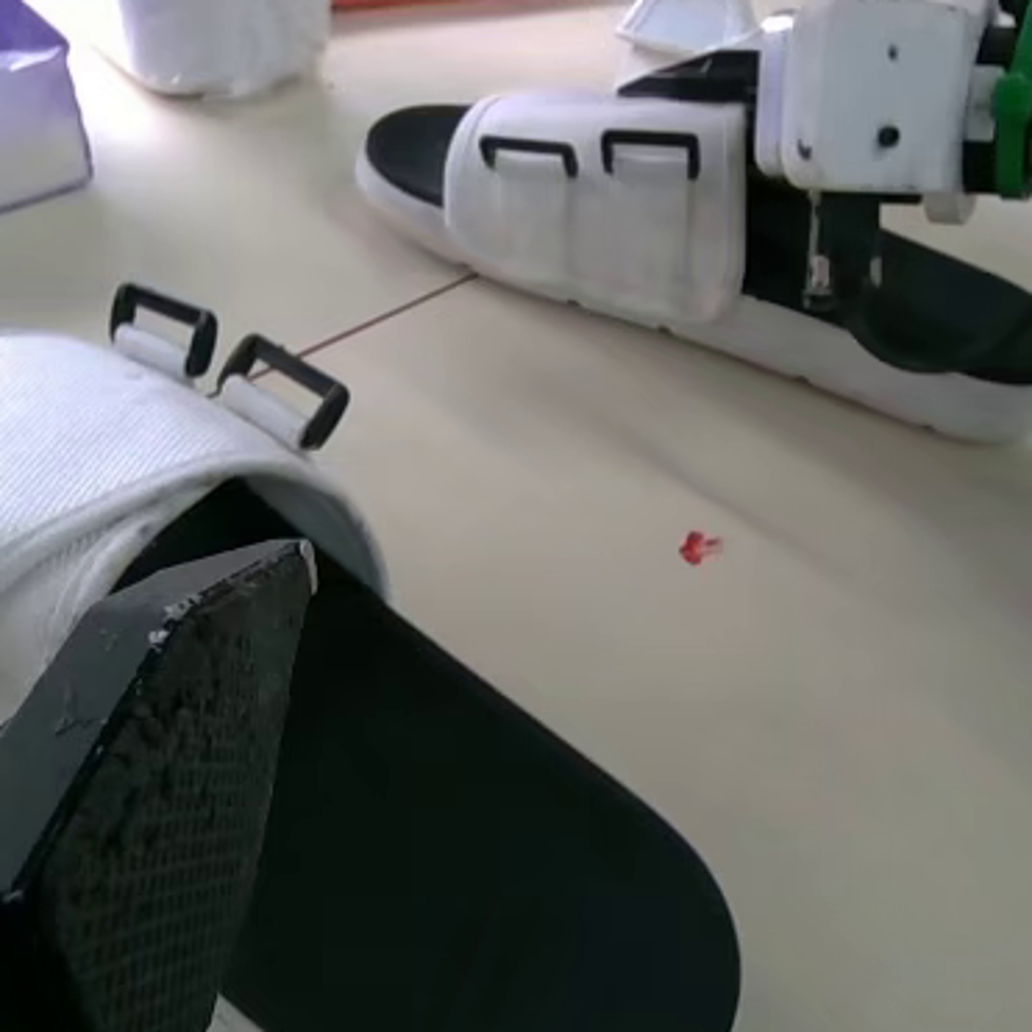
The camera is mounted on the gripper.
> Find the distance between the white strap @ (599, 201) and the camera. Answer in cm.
roughly 33.8 cm
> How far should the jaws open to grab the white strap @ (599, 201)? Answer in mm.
roughly 66 mm
